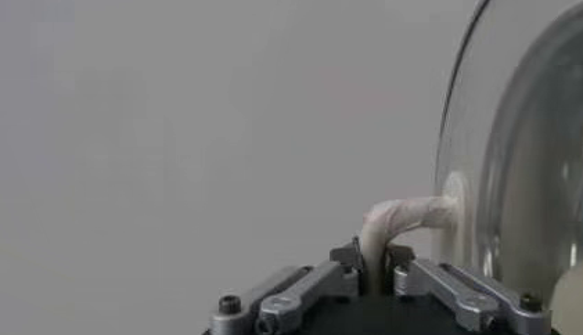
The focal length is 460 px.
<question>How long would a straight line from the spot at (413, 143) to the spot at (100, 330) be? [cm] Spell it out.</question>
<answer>thirty-nine centimetres</answer>
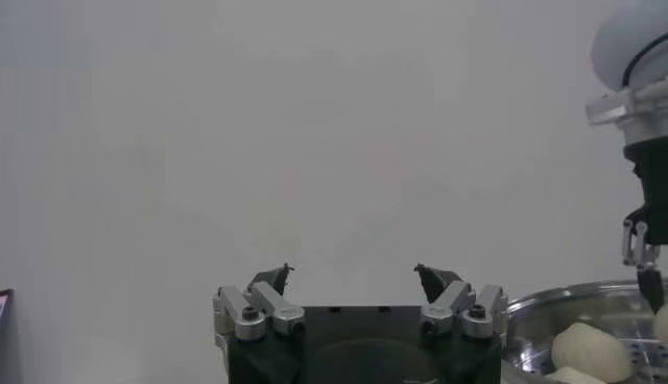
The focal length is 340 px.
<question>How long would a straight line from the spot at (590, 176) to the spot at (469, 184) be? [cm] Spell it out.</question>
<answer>twenty-two centimetres</answer>
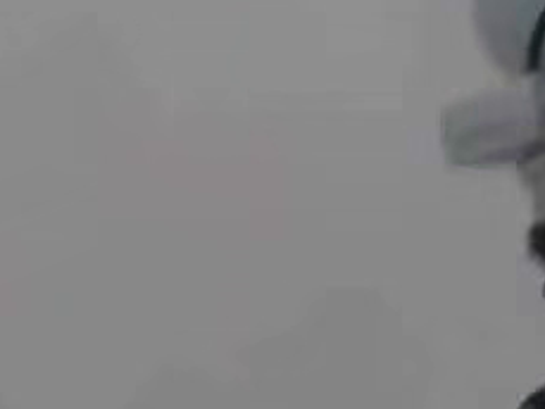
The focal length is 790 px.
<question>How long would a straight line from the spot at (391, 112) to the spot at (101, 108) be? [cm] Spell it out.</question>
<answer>twenty-four centimetres</answer>
